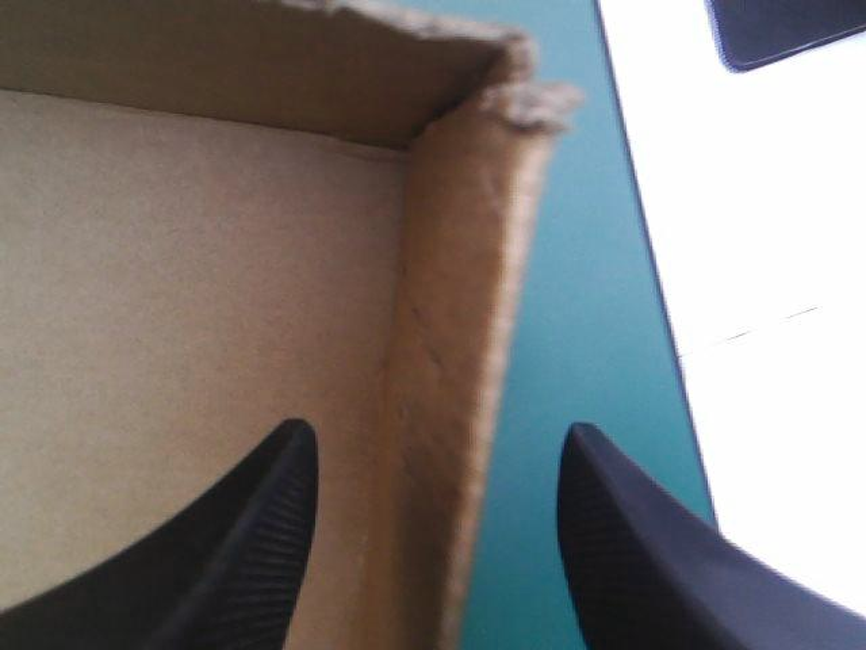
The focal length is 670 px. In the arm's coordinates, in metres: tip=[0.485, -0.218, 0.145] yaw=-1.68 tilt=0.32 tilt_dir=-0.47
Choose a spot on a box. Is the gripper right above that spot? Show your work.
Box: pixel (268, 199)
Spot straight below the gripper: (408, 390)
Offset right in the picture: about -0.039 m
Offset up in the picture: about 0.052 m
Picture right, in the arm's axes = (cos(yaw), sin(yaw)) = (cos(-1.68), sin(-1.68)) = (-0.109, -0.994)
Picture up, in the arm's axes = (-sin(yaw), cos(yaw)) = (0.994, -0.109)
Move = offset right * picture right + offset up * picture up = -0.039 * (-0.109, -0.994) + 0.052 * (0.994, -0.109) = (0.056, 0.033) m
Target = tip + move = (0.485, -0.218) + (0.056, 0.033) = (0.541, -0.185) m
Length of the move = sqrt(0.056^2 + 0.033^2) = 0.065 m
Lined up (within 0.02 m)? 0.065 >= 0.02, so no
